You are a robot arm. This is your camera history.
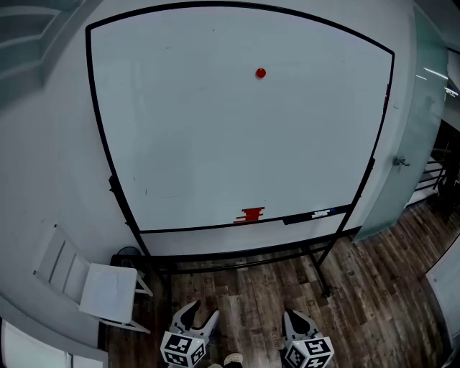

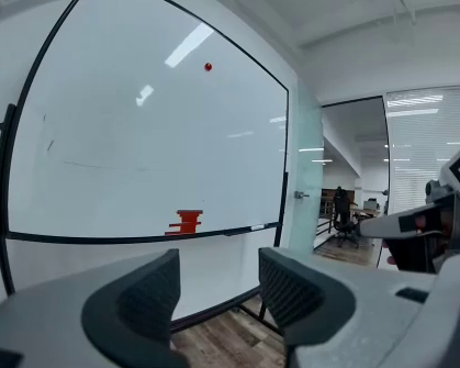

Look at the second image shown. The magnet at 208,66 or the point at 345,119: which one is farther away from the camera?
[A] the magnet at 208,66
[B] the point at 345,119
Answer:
[B] the point at 345,119
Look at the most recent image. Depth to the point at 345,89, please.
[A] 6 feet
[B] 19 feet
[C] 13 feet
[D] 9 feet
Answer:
[A] 6 feet
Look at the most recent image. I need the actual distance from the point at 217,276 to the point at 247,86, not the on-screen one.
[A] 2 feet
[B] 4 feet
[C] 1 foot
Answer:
[B] 4 feet
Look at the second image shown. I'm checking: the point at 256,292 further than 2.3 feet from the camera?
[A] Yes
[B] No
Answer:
[A] Yes
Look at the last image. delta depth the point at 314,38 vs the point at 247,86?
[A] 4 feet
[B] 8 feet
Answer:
[A] 4 feet
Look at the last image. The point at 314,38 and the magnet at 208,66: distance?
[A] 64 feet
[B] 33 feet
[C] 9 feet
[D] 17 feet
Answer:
[C] 9 feet
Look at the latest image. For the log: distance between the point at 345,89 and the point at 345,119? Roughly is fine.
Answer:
2 feet
